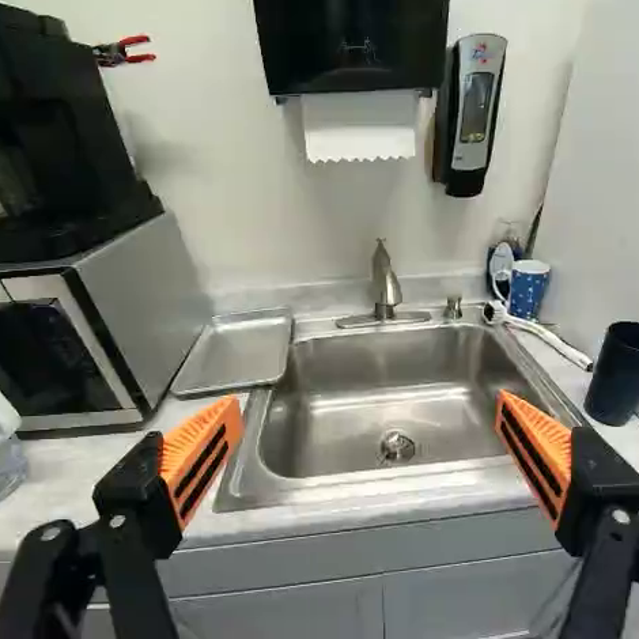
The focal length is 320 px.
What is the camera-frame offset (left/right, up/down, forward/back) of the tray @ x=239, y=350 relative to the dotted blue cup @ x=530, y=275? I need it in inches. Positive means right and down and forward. [-27.8, +7.1, +1.5]
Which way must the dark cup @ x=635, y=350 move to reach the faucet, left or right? left
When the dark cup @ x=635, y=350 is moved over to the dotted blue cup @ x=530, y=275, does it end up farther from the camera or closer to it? farther
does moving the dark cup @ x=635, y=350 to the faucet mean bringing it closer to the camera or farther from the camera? farther
